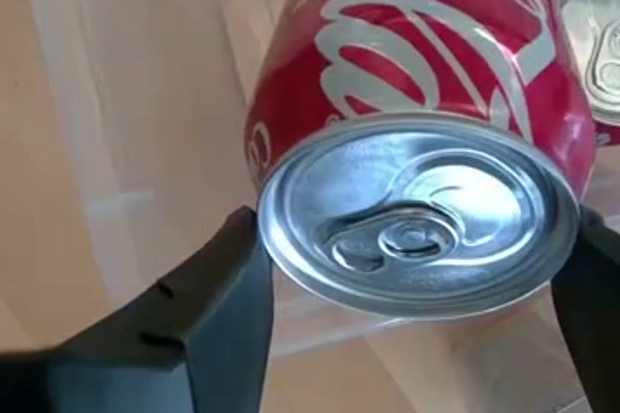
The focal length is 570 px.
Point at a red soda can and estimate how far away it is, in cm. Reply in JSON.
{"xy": [413, 117], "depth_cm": 8.7}
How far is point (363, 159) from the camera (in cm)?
9.2
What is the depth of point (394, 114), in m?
0.087
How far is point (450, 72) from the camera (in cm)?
9.1
